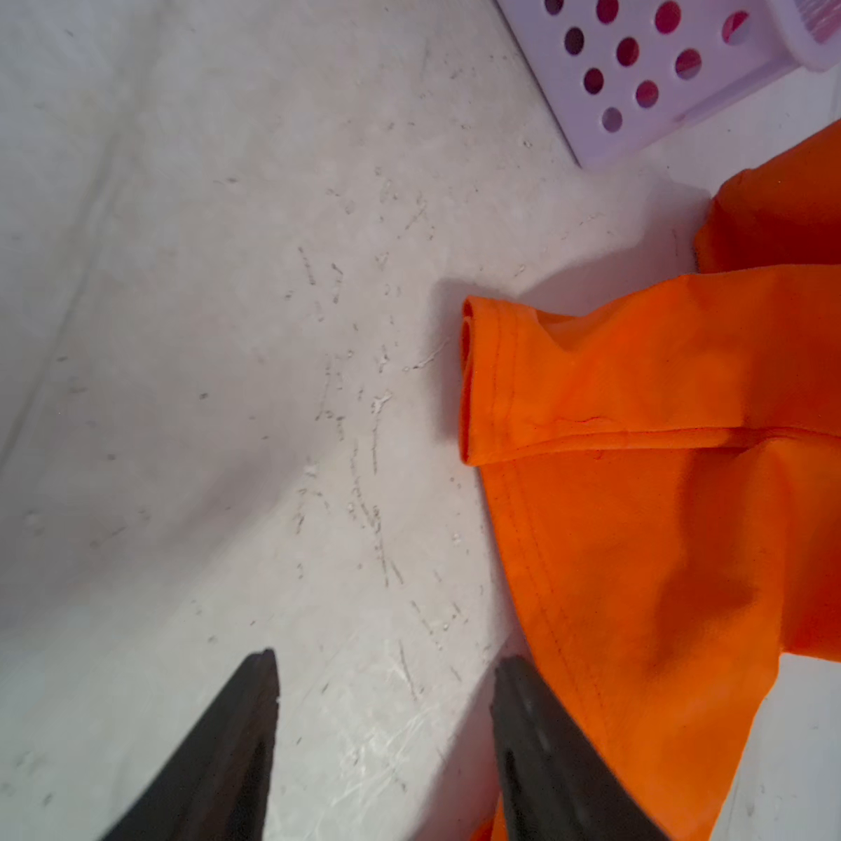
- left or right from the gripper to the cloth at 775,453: Right.
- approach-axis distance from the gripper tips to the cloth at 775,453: 97 mm.
